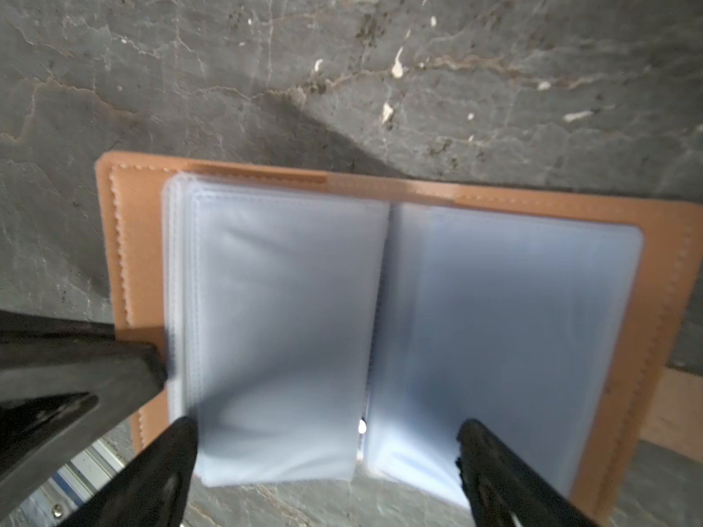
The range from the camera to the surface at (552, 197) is 0.089 m.
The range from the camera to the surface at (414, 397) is 0.102 m.
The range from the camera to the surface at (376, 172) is 0.104 m.
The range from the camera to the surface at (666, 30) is 0.079 m.
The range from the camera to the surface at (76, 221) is 0.155 m.
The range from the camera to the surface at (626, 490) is 0.097 m.
